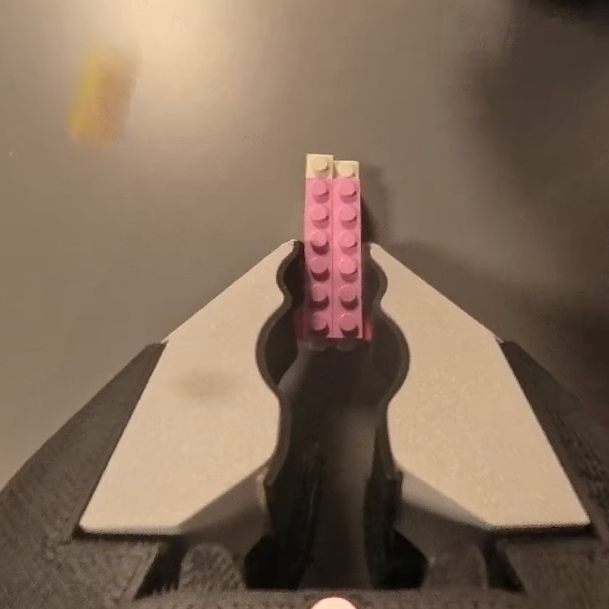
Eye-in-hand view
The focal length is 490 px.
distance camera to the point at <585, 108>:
0.17 m
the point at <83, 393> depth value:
0.14 m
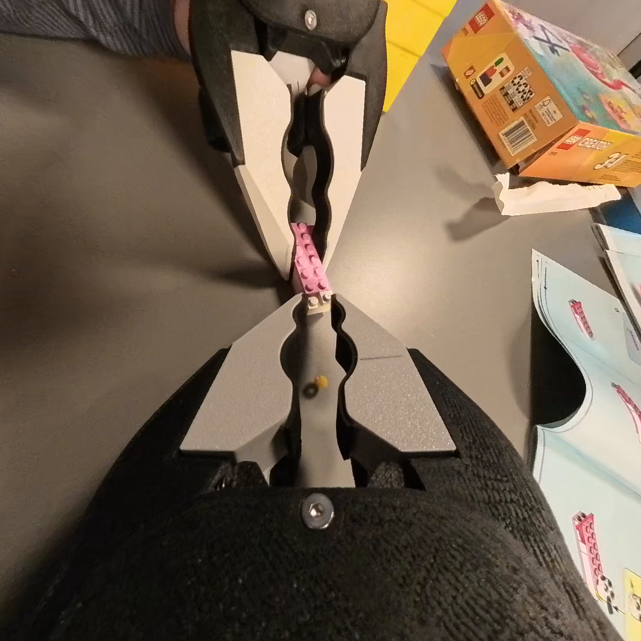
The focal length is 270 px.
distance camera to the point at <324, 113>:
0.14 m
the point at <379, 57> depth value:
0.14 m
